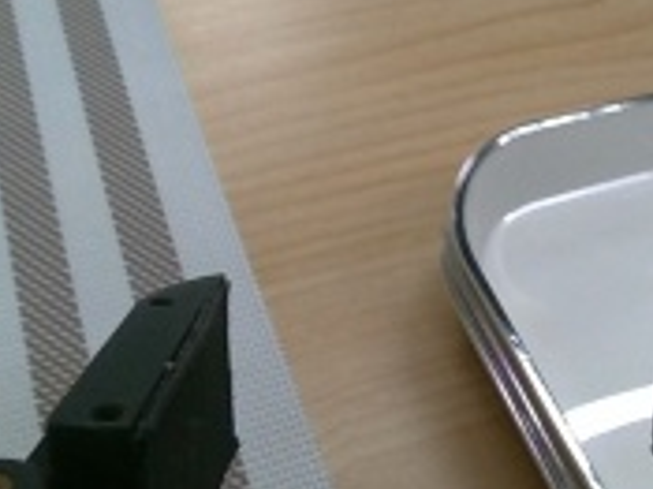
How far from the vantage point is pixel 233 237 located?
0.19 metres

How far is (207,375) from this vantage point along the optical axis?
92mm

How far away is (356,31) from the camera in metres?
0.23

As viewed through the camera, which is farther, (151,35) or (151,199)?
(151,35)

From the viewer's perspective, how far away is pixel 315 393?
0.536 ft

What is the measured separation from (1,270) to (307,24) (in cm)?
11.0

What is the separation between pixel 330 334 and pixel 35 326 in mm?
60

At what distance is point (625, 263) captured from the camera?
0.18m

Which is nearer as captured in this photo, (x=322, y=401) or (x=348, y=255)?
(x=322, y=401)

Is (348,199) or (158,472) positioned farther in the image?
(348,199)

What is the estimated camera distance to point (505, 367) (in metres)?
0.15

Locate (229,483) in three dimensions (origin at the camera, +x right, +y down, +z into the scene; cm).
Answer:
(-1.8, 4.5, 15.0)

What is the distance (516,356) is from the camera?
142 millimetres

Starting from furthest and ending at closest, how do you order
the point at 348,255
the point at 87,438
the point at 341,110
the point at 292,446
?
the point at 341,110 → the point at 348,255 → the point at 292,446 → the point at 87,438

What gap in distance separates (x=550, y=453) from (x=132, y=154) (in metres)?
0.12

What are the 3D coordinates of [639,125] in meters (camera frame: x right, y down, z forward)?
(0.072, -0.027, 0.183)

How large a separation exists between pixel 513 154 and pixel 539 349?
0.04 meters

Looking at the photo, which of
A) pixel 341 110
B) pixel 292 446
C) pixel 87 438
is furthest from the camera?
pixel 341 110

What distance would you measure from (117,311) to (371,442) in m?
0.06

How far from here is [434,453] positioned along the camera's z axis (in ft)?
0.51

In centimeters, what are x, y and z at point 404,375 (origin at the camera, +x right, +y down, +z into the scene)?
(1.6, 2.7, 16.7)

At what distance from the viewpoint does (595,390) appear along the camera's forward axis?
16.3cm
